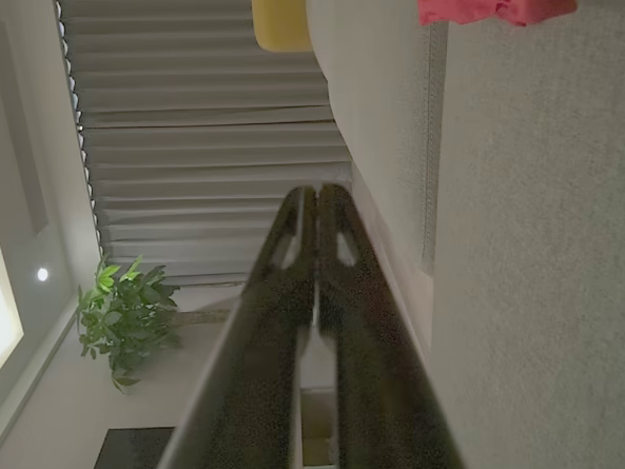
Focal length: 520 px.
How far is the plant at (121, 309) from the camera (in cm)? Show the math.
True span ≈ 61.6 cm
Edge pixels: (96, 280), (156, 349)
Apparent span = √((156 - 96)² + (349 - 280)²) = 91 px
Distance = focal length × true span / apparent span = 520 × 61.6 / 91 = 352.0 cm
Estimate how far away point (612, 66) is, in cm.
17.0
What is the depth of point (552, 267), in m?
0.210
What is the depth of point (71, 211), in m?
3.944
